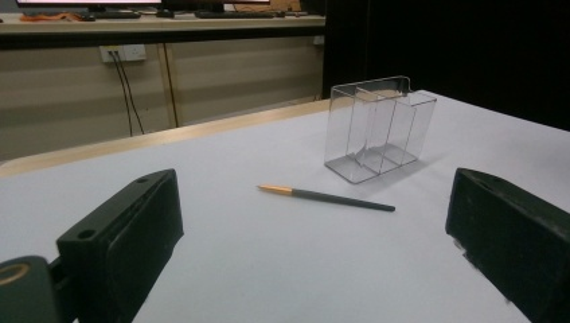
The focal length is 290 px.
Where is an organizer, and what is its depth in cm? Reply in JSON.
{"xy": [379, 127], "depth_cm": 31.6}
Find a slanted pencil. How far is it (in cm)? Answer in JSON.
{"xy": [326, 197], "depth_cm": 31.1}
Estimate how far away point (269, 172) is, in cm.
35.6
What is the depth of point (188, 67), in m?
1.48
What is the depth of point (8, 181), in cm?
32.1
